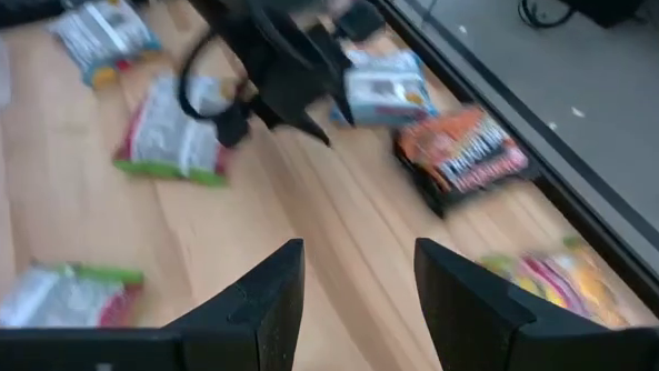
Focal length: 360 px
Tell me how far it is between the point at x=582, y=369 and the point at x=312, y=197.
[A] 0.073 m
[B] 0.160 m
[C] 0.033 m
[D] 0.350 m
-> D
For this image, determine the depth of the point at x=312, y=197.
[A] 0.716 m
[B] 0.392 m
-> B
What's the depth to the point at x=582, y=369?
[A] 0.067 m
[B] 0.046 m
-> B
How far does the point at x=395, y=307 lie from the point of view of this shot?
[A] 0.337 m
[B] 0.158 m
[C] 0.074 m
[D] 0.719 m
-> A
Estimate how far the point at x=656, y=244 lies from the point at x=347, y=67 in the physical scene.
[A] 0.734 m
[B] 0.342 m
[C] 1.576 m
[D] 0.159 m
-> C
